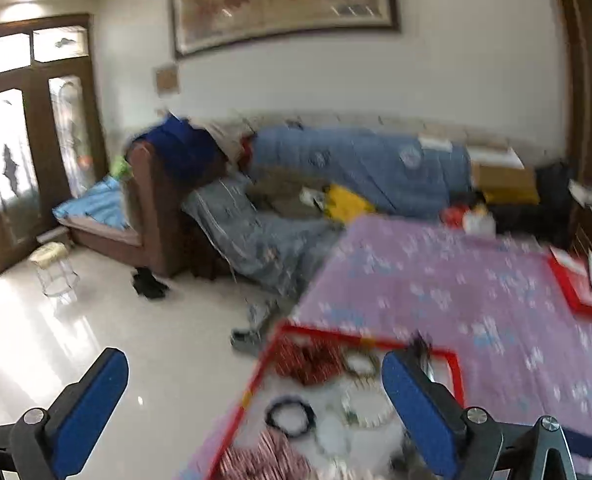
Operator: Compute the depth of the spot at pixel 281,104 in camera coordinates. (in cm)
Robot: 212 centimeters
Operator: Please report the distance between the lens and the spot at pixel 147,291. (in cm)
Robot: 170 centimeters
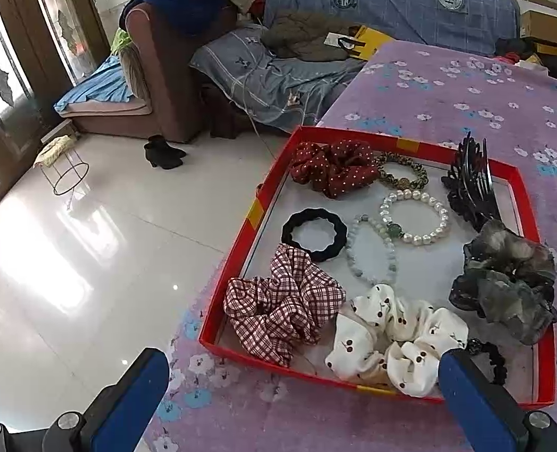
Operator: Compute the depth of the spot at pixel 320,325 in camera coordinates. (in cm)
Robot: 21 centimeters
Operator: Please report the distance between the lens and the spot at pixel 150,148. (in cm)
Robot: 173 centimeters
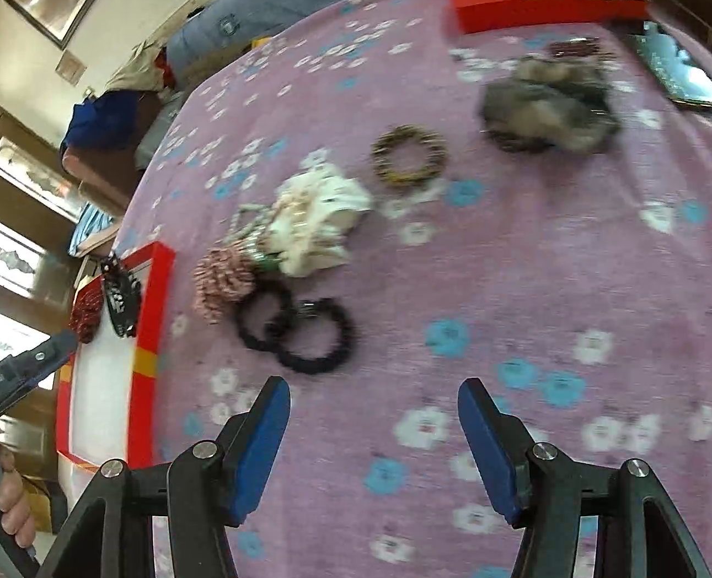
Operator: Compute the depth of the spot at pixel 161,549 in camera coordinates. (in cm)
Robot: 21 centimeters
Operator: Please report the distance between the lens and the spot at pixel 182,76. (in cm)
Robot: 149 centimeters
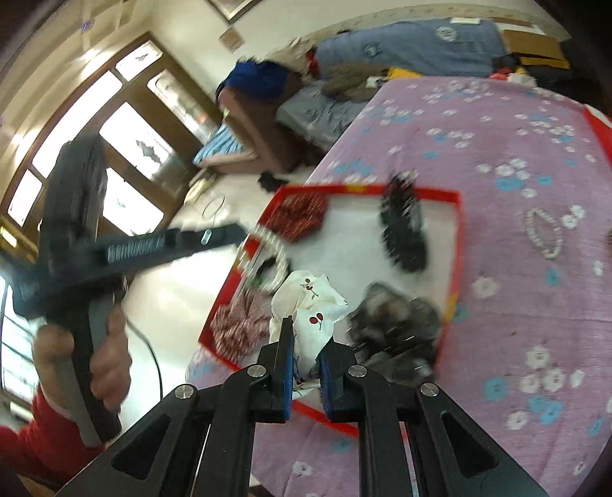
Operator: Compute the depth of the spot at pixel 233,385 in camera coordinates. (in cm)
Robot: 7 centimeters
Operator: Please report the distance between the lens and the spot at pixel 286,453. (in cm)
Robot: 18 centimeters
